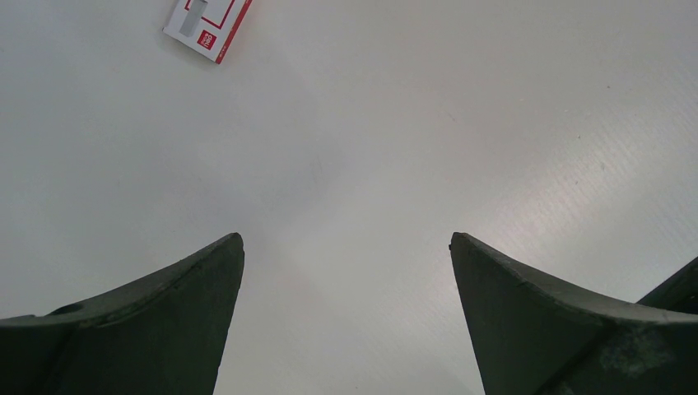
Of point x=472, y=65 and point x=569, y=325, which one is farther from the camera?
Farther: point x=472, y=65

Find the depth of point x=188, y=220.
261 mm.

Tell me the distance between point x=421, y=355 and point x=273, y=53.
244 mm or so.

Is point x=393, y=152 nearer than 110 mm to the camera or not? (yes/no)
no

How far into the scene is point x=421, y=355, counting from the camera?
Close to 267 mm.

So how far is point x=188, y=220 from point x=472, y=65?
It's about 229 mm.

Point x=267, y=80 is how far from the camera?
The depth is 246 mm.

